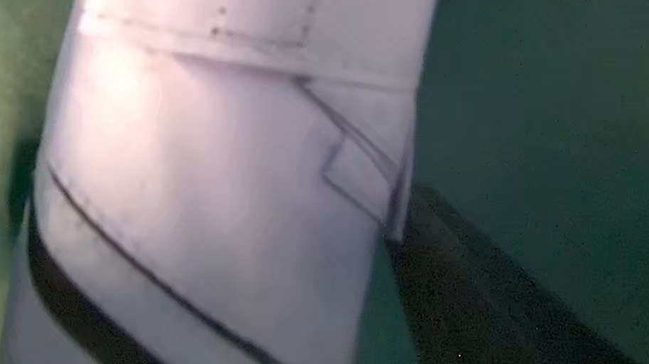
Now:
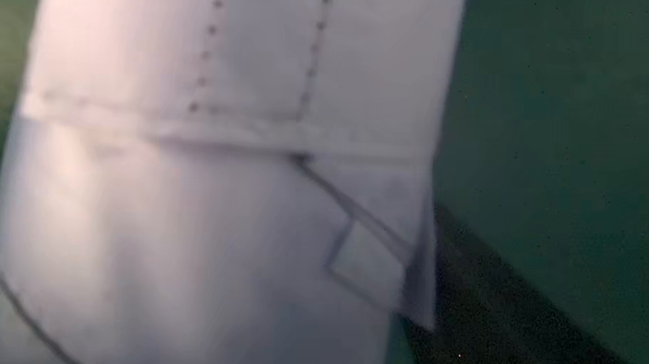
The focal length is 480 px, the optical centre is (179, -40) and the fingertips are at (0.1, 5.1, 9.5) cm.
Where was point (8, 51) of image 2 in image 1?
[45, 9]
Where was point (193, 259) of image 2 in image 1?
[211, 159]
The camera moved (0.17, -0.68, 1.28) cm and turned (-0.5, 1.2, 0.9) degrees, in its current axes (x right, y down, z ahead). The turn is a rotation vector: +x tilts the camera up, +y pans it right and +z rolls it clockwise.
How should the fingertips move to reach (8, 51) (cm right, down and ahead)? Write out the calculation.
In image 1: (45, 9)
Lens distortion: small
With the camera's turn undone = (45, 9) rotated by (0.5, -1.2, -0.9) degrees = (35, 7)
Parallax in y = 7 − 51 = -44 px
Pixels from centre = 7 − (-40) = 47 px
Depth = (focal length × move down − pixels from centre × move ahead) ÷ parallax = (480 × (-0.68) − 47 × 1.28) ÷ (-44) = (-326.4 − 60.16) ÷ (-44) = -386.56 ÷ (-44) = 8.8 cm
Right of the camera ≈ -3.1 cm
Down from the camera ≈ 1.5 cm
Offset = (right, down, depth) − fingertips = (-3.1, 1.5, 8.8) − (0.1, 5.1, 9.5) = (-3.2, -3.6, -0.7) cm
Would the fingertips close on that exact spot? no
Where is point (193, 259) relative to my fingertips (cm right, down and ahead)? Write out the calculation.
In image 1: (211, 159)
Lens distortion: small
With the camera's turn undone = (211, 159) rotated by (0.5, -1.2, -0.9) degrees = (204, 153)
Parallax in y = 153 − 259 = -106 px
Pixels from centre = 153 − (-40) = 193 px
Depth = (focal length × move down − pixels from centre × move ahead) ÷ parallax = (480 × (-0.68) − 193 × 1.28) ÷ (-106) = (-326.4 − 247.04) ÷ (-106) = -573.44 ÷ (-106) = 5.4 cm
Right of the camera ≈ 0.2 cm
Down from the camera ≈ 3.2 cm
Offset = (right, down, depth) − fingertips = (0.2, 3.2, 5.4) − (0.1, 5.1, 9.5) = (0.1, -1.9, -4.1) cm
Would the fingertips close on that exact spot? no
